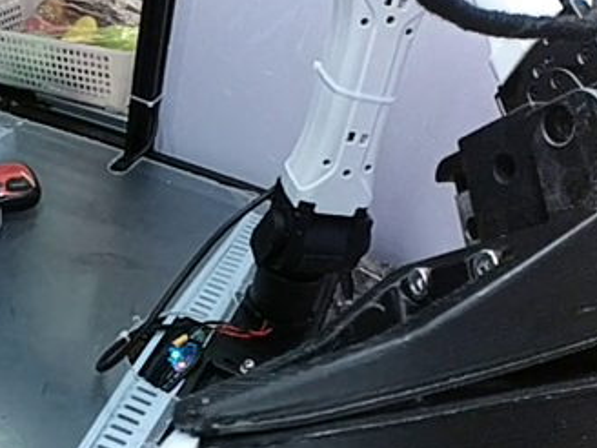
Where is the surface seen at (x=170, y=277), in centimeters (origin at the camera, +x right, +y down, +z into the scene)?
(-12.5, 5.2, 59.9)

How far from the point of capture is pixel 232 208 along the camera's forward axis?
0.729 meters

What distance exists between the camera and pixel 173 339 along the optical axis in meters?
0.532

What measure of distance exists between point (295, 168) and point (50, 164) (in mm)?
375

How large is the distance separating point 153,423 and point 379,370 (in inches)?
15.84

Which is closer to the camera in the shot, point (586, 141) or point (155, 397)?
point (586, 141)

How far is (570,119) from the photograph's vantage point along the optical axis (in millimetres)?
112

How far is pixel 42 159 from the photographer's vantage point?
0.715m

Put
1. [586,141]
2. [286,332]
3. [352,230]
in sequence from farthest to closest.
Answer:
[286,332]
[352,230]
[586,141]

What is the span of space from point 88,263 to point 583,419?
21.69 inches

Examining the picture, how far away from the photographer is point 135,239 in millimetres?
633

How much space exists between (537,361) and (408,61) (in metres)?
0.599

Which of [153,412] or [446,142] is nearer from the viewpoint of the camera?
[153,412]

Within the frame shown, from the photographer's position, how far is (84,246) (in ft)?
1.978

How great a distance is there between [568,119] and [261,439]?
81 mm

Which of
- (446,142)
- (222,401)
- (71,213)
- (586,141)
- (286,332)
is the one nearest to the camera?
(222,401)

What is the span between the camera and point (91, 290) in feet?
1.812

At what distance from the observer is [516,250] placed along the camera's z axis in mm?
100

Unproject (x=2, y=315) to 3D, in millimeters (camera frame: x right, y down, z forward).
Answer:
(-256, 78, 494)

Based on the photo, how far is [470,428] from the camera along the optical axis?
89mm

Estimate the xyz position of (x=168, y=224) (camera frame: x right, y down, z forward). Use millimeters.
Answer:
(-142, 1, 671)

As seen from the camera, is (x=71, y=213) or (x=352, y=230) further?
(x=71, y=213)

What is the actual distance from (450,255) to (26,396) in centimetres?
40.4
